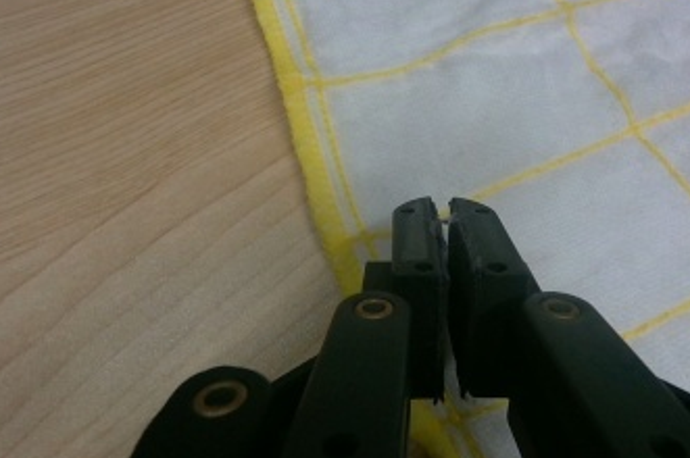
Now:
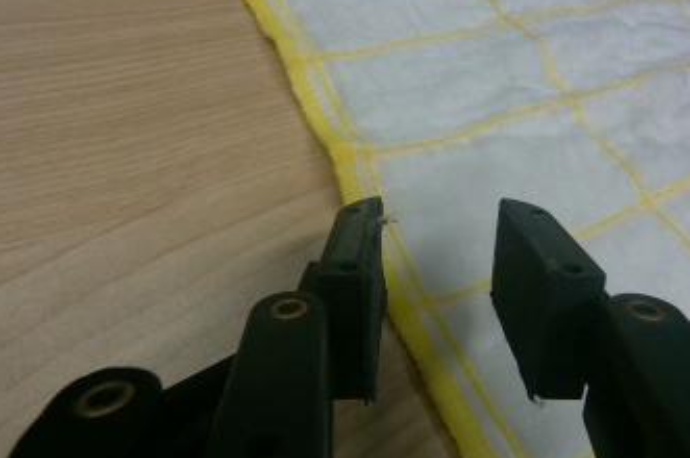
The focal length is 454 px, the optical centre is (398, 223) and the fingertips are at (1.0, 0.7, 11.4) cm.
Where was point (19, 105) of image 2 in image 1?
out of view
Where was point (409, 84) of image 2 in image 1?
[380, 9]
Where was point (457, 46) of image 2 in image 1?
out of view
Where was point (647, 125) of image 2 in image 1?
[650, 41]
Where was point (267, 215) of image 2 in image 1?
[256, 179]
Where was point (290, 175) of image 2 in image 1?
[273, 135]
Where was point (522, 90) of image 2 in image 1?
out of view
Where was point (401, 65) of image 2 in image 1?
out of view
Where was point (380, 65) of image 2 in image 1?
out of view
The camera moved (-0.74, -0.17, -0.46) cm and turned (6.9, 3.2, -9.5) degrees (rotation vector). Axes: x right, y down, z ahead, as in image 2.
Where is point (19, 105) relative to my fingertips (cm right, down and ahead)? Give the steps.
In image 1: out of view, so can't triangulate
Estimated depth ≈ 13.1 cm
Right of the camera ≈ -11.1 cm
Down from the camera ≈ -3.5 cm
From the fingertips = (right, down, depth) - fingertips = (-11.1, -3.5, 13.1) - (1.0, 0.7, 11.4) = (-12.1, -4.2, 1.7) cm
Between the fingers? no
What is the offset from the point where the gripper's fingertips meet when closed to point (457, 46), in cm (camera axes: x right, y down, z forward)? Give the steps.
In image 1: out of view, so can't triangulate
Estimated depth ≈ 17.4 cm
Right of the camera = (x - centre x) · depth / focal length = (457 - 398) · 17.4 / 454 = 2.3 cm
Down from the camera = (y - centre y) · depth / focal length = (46 - 223) · 17.4 / 454 = -6.8 cm
From the fingertips = (right, down, depth) - fingertips = (2.3, -6.8, 17.4) - (1.0, 0.7, 11.4) = (1.3, -7.5, 6.0) cm
Between the fingers? no
